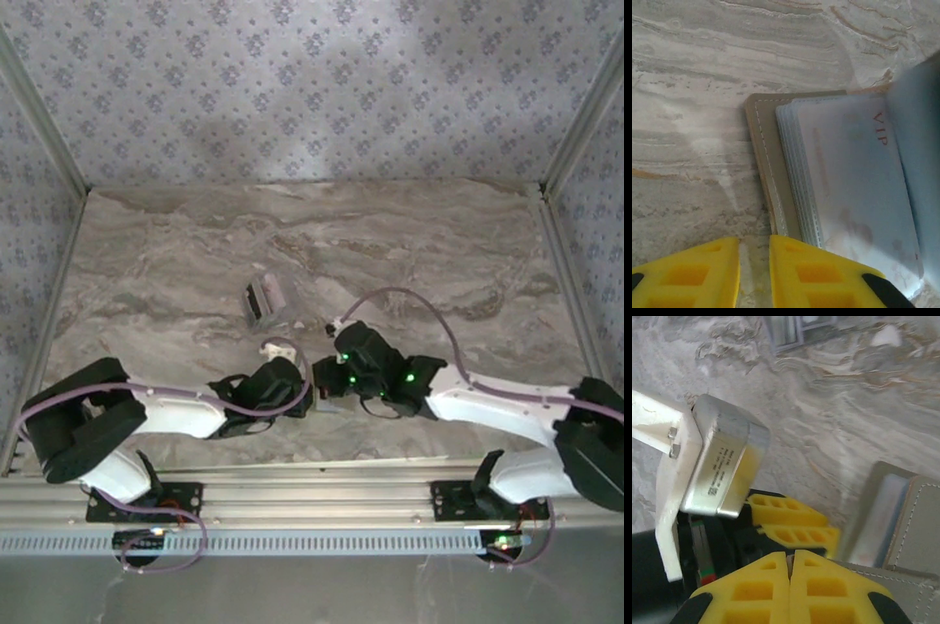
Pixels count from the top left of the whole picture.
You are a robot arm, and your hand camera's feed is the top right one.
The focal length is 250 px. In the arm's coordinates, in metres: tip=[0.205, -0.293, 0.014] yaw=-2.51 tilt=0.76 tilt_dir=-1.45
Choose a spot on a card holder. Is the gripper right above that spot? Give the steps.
Card holder: at (766, 153)
Where the gripper would land: (747, 247)
Gap right in the picture ≈ 0.006 m
Gap up in the picture ≈ 0.037 m
Picture right, in the arm's axes = (cos(yaw), sin(yaw)) = (cos(-2.51), sin(-2.51)) = (-0.807, -0.590)
Picture up, in the arm's axes = (-sin(yaw), cos(yaw)) = (0.590, -0.807)
Move = gap right * picture right + gap up * picture up = 0.006 * (-0.807, -0.590) + 0.037 * (0.590, -0.807) = (0.017, -0.033) m
New position = tip + move = (0.205, -0.293) + (0.017, -0.033) = (0.222, -0.326) m
Distance to move = sqrt(0.017^2 + (-0.033)^2) = 0.037 m
Lined up (within 0.02 m)? 0.037 >= 0.02, so no
